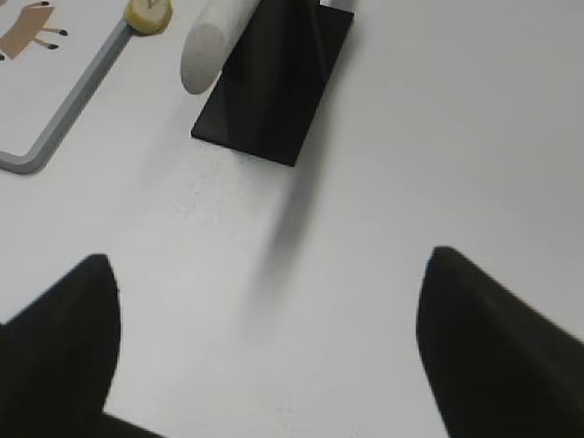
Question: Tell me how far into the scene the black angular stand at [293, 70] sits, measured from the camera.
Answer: 42.7 cm

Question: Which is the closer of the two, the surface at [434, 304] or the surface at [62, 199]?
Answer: The surface at [434, 304]

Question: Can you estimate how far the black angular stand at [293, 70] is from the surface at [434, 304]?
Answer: 33.8 cm

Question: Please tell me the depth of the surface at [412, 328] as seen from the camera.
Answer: 35.4 cm

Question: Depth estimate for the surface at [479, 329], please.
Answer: 9.5 cm

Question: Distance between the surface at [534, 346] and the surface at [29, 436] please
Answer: 7.1 cm

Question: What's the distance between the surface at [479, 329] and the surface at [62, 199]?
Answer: 34.4 cm

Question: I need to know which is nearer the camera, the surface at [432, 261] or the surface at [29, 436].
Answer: The surface at [29, 436]

